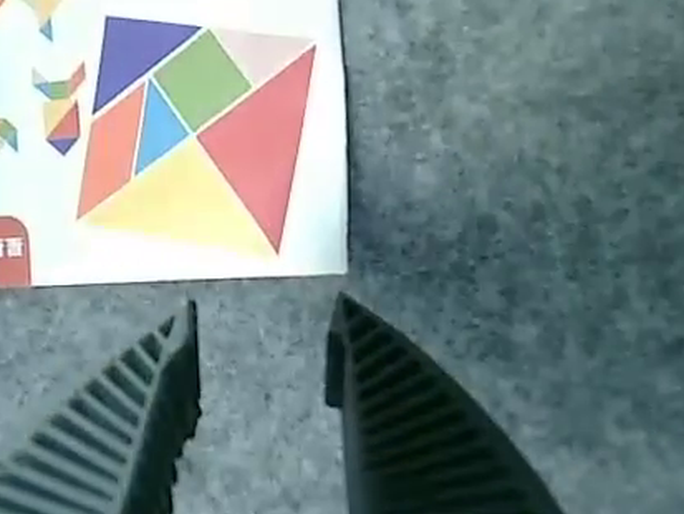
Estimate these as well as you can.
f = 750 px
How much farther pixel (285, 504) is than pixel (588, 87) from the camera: 23 millimeters.
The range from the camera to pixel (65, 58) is 165 millimeters.
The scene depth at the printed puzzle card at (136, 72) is 162 millimeters.
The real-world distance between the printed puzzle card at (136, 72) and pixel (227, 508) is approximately 101 millimeters.
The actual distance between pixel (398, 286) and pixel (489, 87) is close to 43 millimeters.
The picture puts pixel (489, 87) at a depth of 148 millimeters.
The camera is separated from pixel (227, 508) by 172 millimeters.
